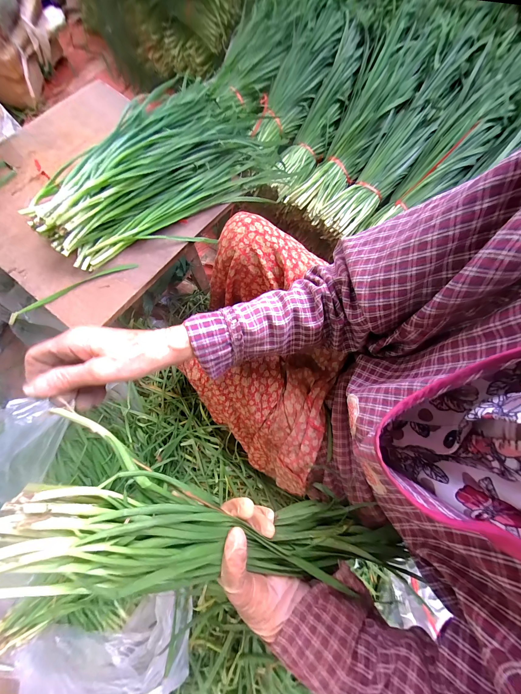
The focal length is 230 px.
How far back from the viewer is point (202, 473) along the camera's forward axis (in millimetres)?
522

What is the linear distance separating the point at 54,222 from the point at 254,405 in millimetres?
401

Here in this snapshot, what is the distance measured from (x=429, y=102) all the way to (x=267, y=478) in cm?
89.4

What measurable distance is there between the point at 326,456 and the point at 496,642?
8.85 inches

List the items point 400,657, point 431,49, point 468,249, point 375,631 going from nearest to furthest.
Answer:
1. point 468,249
2. point 400,657
3. point 375,631
4. point 431,49

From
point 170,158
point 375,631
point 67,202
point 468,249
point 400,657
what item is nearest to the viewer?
point 468,249

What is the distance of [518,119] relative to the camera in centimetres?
48.4

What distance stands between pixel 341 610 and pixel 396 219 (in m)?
0.397

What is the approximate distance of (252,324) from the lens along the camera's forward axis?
0.841ft

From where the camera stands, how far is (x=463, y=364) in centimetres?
17.7

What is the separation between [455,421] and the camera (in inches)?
7.16

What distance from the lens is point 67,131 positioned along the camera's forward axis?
1.591 ft

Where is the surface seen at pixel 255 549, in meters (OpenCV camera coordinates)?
(-0.005, 0.213, 0.241)

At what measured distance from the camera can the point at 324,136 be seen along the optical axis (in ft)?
1.906

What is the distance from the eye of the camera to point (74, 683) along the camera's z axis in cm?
37.0

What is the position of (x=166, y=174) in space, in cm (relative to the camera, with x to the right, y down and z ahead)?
(-17.5, -32.1, 42.7)

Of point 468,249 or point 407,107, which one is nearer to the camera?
point 468,249

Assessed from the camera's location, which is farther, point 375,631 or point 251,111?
point 251,111

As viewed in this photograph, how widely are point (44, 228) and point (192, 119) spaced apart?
0.367 metres

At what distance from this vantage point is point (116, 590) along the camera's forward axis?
173 millimetres

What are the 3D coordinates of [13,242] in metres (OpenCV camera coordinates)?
(-0.440, -0.186, 0.408)

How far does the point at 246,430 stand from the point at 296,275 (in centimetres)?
30.3
